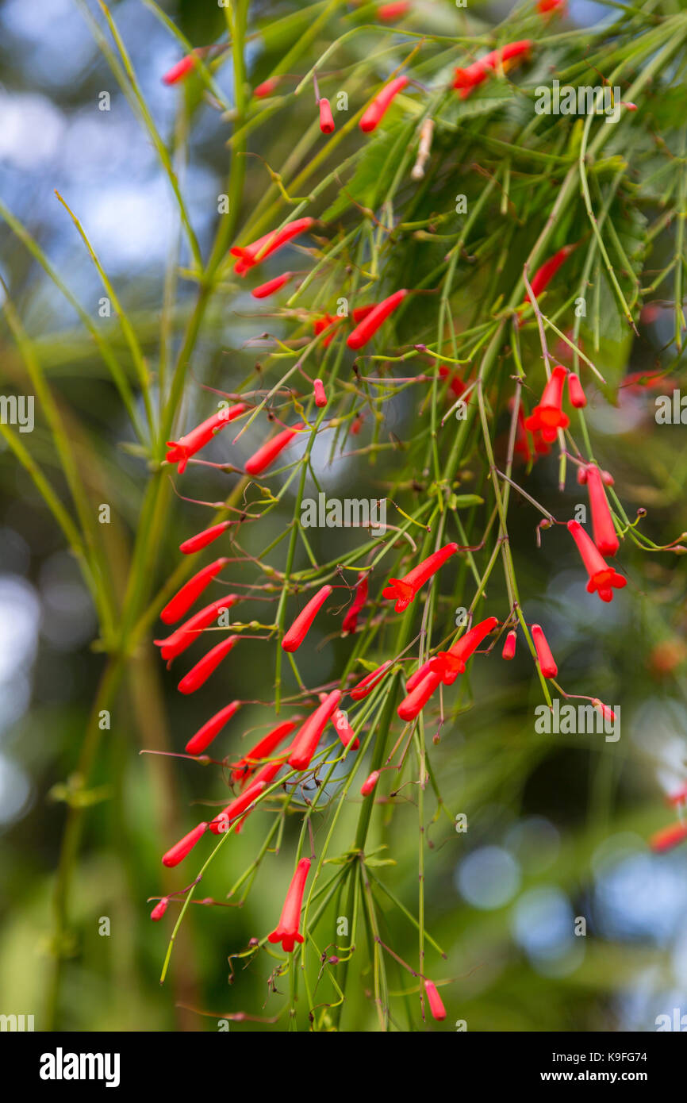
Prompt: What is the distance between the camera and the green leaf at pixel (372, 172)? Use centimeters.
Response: 32.9 cm

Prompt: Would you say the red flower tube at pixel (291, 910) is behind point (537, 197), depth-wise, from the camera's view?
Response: No

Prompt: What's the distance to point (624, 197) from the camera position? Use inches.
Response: 12.8 in

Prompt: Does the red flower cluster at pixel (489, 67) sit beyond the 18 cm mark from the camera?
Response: Yes

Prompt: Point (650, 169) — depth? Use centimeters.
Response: 34.0 cm

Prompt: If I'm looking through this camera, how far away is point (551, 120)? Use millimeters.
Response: 338 mm

